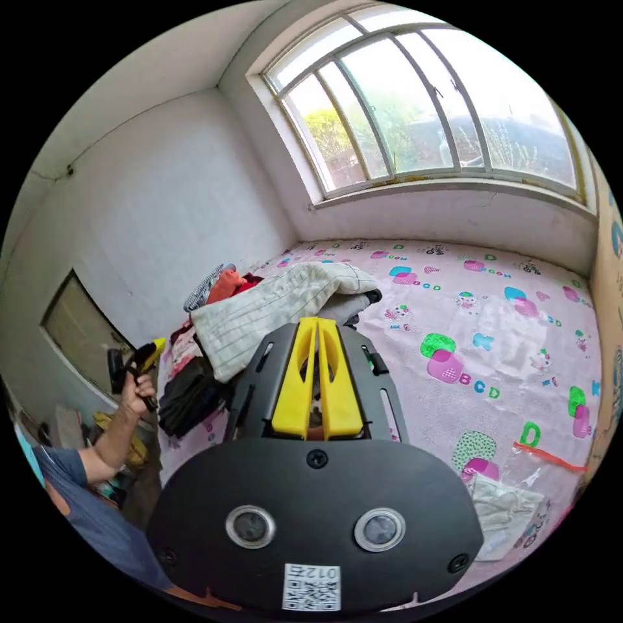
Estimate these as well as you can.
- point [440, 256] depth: 1.19 m
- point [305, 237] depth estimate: 2.62 m
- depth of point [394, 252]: 1.50 m
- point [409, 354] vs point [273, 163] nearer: Point [409, 354]
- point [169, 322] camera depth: 1.96 m
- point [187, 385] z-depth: 0.36 m
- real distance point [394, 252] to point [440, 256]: 0.42 m
